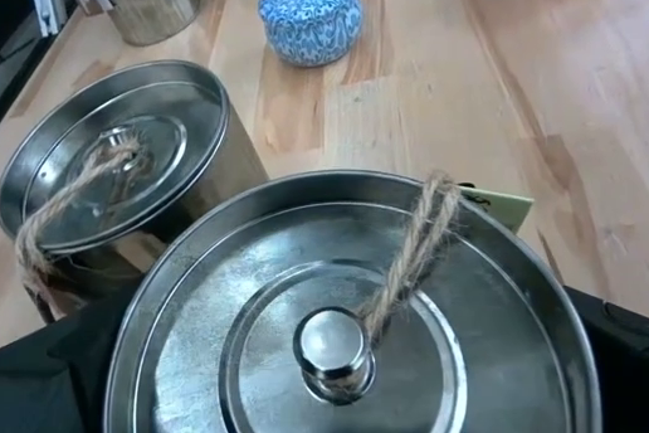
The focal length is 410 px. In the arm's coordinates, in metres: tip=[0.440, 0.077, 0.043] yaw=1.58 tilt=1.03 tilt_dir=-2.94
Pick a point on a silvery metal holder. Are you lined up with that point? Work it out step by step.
Silvery metal holder: at (338, 324)
Where the gripper would land if lowered straight down: (338, 278)
Error right in the image ≈ 0.006 m
Error up in the image ≈ -0.023 m
Image right, in the arm's axes = (cos(yaw), sin(yaw)) = (cos(1.58), sin(1.58)) = (-0.009, 1.000)
Image up, in the arm's axes = (-sin(yaw), cos(yaw)) = (-1.000, -0.009)
Move = error right × image right + error up × image up = 0.006 × (-0.009, 1.000) + (-0.023) × (-1.000, -0.009) = (0.023, 0.006) m
Goal = tip + move = (0.440, 0.077) + (0.023, 0.006) = (0.463, 0.083) m
Length of the move = √(0.023² + 0.006²) = 0.024 m
Lined up (within 0.02 m)? 0.024 ≥ 0.02, so no
